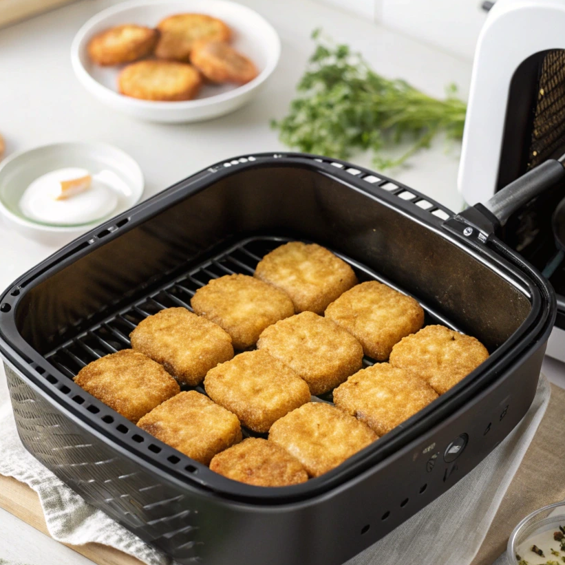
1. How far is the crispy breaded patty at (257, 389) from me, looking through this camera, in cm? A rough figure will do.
Somewhere near 79 cm.
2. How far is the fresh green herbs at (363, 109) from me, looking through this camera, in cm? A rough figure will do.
Somewhere near 105 cm.
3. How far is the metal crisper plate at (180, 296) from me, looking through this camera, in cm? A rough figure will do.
Somewhere near 87 cm.
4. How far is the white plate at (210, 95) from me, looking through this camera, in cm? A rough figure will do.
Somewhere near 111 cm.
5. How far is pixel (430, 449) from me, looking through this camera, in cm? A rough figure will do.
Somewhere near 72 cm.
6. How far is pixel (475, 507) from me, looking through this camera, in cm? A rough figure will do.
Somewhere near 78 cm.
